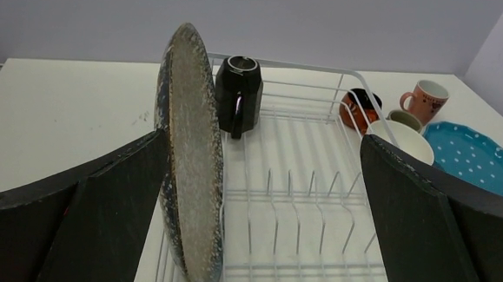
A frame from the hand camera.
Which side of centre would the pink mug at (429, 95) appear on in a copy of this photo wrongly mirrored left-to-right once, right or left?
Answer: left
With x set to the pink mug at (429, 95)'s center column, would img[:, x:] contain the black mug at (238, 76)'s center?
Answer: no
